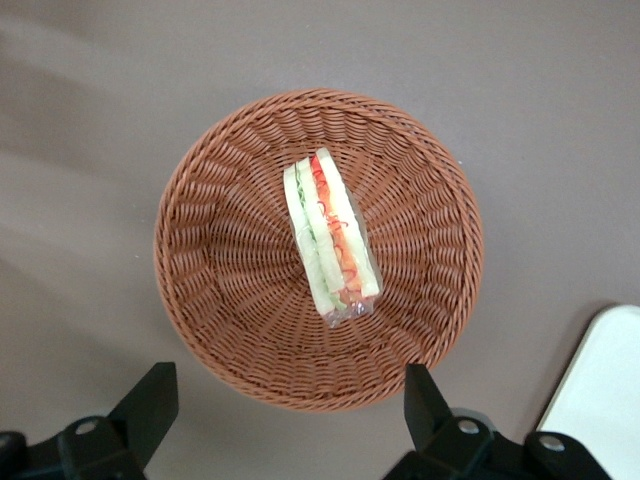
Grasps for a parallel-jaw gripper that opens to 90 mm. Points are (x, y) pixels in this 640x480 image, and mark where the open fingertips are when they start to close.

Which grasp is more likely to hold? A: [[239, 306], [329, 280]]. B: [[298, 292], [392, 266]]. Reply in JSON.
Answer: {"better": "B", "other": "finger_hits_object"}

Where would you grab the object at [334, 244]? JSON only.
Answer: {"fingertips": [[284, 246], [372, 215]]}

